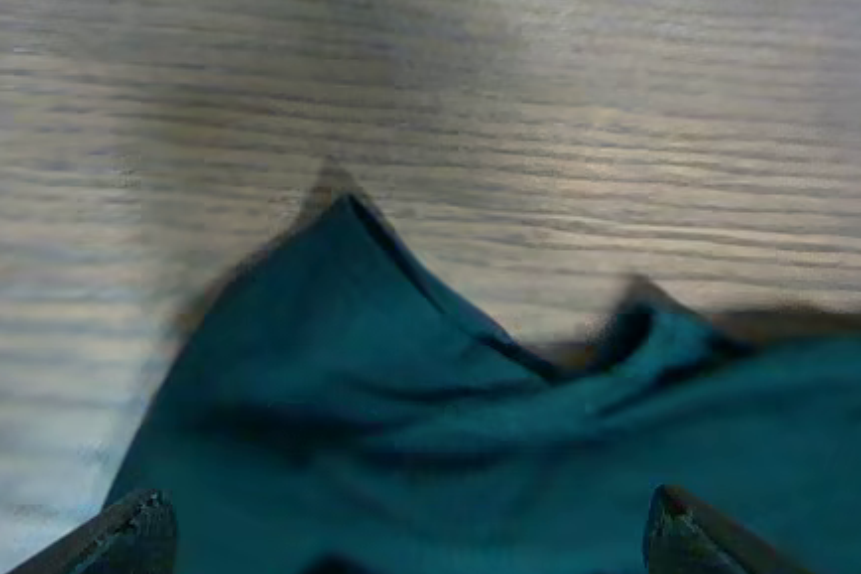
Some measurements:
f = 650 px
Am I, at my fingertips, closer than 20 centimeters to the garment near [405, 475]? Yes
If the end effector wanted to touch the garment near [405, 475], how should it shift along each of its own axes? 0.3 centimeters to the right, 6.9 centimeters down and 8.6 centimeters forward
